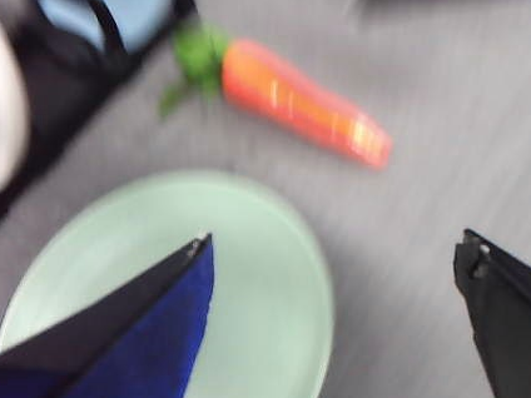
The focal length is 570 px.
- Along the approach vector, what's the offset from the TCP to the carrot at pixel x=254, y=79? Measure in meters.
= 0.290
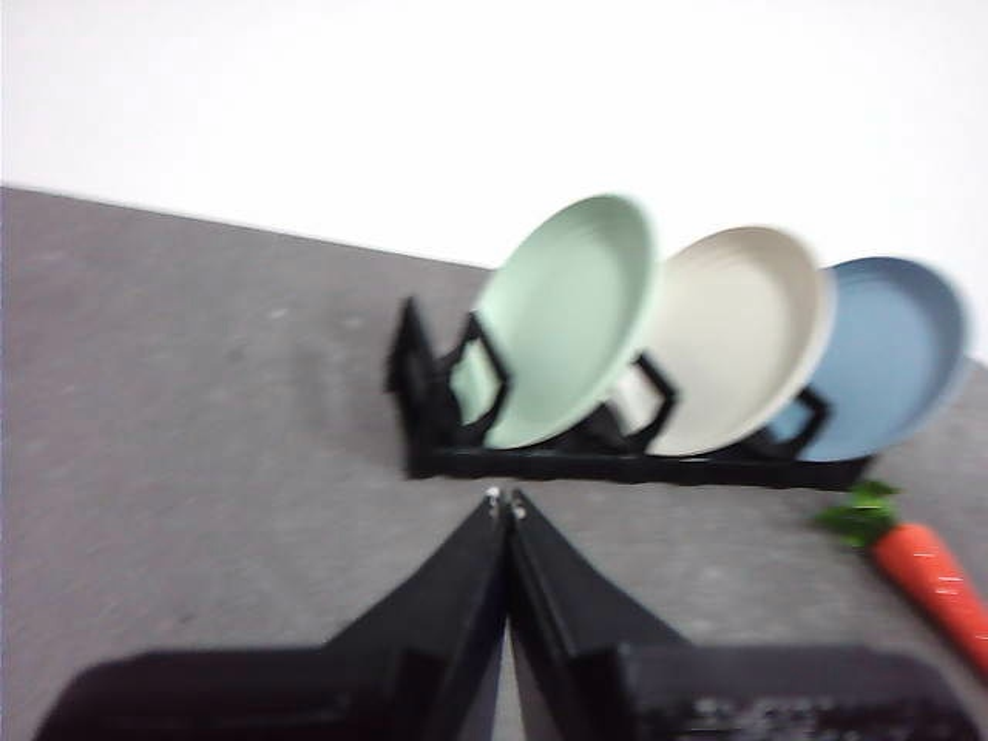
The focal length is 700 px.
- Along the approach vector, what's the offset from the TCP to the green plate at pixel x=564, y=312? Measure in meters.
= 0.396
